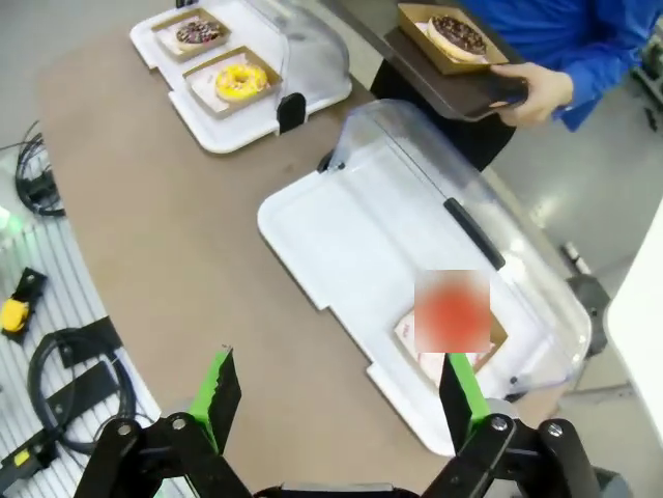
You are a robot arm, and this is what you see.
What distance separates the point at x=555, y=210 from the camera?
182.1 cm
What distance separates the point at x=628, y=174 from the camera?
208.3 cm
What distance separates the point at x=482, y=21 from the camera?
52.2 cm
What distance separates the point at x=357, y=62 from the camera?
180.5 cm
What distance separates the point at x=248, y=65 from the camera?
62.4 cm
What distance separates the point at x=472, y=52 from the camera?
43.0 cm
